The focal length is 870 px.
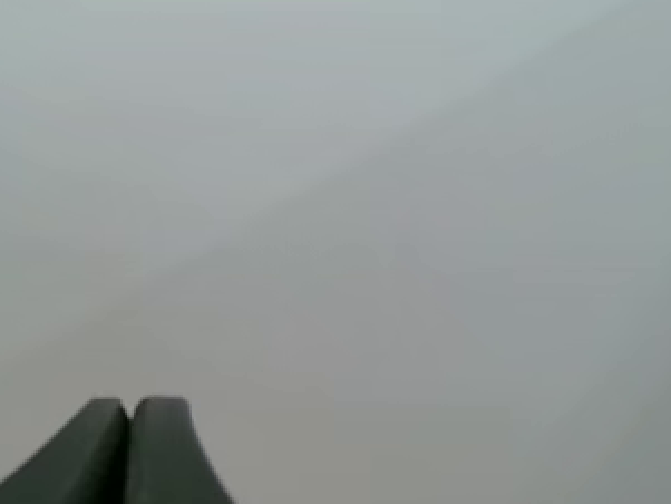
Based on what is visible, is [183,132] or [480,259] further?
[480,259]

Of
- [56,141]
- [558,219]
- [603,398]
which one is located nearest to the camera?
[56,141]

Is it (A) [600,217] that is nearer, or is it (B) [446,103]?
(B) [446,103]

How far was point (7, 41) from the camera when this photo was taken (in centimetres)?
42.4

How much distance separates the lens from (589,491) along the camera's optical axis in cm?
56.2

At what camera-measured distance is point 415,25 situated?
46.5 cm

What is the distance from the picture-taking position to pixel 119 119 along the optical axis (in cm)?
44.7

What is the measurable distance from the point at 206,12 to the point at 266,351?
193 millimetres

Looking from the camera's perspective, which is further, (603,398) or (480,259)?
(603,398)

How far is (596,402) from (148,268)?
28.1 cm

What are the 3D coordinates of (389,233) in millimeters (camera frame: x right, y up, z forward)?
(29, 11, 493)

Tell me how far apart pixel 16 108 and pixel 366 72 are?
187 mm

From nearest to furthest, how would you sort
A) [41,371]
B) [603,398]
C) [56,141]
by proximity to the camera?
[56,141] < [41,371] < [603,398]

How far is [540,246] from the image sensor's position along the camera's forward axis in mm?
512

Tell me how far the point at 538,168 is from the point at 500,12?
0.090 m

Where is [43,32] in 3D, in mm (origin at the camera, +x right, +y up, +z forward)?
(-151, 113, 427)

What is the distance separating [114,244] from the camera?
46.5 cm

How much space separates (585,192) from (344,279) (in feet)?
0.478

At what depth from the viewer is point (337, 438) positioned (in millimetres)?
521

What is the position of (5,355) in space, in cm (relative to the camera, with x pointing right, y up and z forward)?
(-18.6, -5.9, 47.1)

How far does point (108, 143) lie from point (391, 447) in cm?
24.5

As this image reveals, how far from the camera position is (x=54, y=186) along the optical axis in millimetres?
450

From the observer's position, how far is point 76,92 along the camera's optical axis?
0.439 meters
